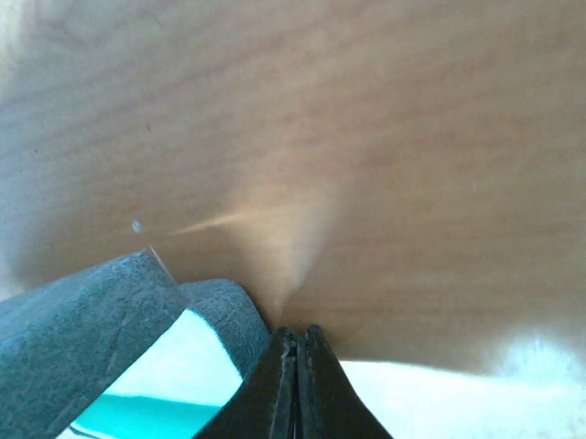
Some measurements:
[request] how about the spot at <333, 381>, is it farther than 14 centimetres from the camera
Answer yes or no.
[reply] no
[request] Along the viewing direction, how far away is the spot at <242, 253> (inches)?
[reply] approx. 3.8 inches
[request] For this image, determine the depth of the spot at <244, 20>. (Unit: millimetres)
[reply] approx. 69 millimetres
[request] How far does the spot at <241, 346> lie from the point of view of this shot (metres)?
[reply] approx. 0.090 metres
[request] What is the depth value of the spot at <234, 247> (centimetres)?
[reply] approx. 9.6 centimetres
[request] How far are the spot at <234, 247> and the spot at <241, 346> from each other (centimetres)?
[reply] approx. 2.5 centimetres
